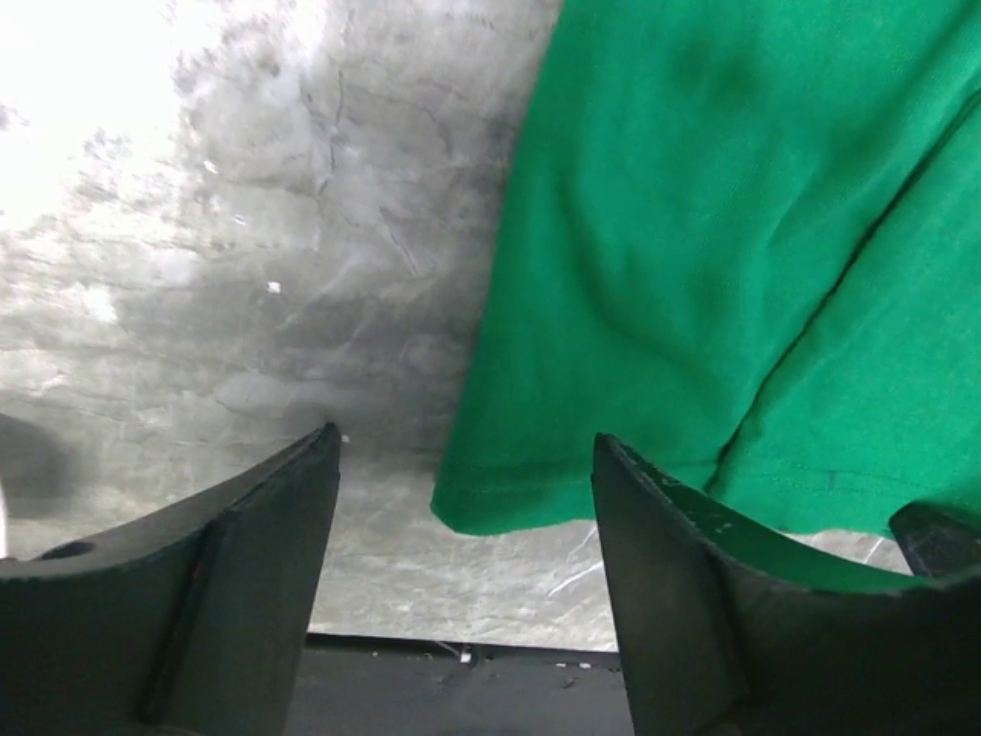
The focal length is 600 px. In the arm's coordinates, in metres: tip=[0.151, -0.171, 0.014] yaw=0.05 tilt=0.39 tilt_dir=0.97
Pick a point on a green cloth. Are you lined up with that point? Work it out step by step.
Green cloth: pixel (738, 279)
Going straight down, the gripper lands at: (461, 433)
Offset right in the image ≈ 0.067 m
Offset up in the image ≈ 0.038 m
Image right, in the arm's axes = (cos(yaw), sin(yaw)) = (cos(0.05), sin(0.05)) = (0.999, 0.050)
Image up, in the arm's axes = (-sin(yaw), cos(yaw)) = (-0.050, 0.999)
Move = offset right × image right + offset up × image up = 0.067 × (0.999, 0.050) + 0.038 × (-0.050, 0.999) = (0.065, 0.041) m
Goal = tip + move = (0.151, -0.171) + (0.065, 0.041) = (0.216, -0.130) m
Length of the move = √(0.065² + 0.041²) = 0.077 m
Lined up (within 0.02 m)? 0.077 ≥ 0.02, so no
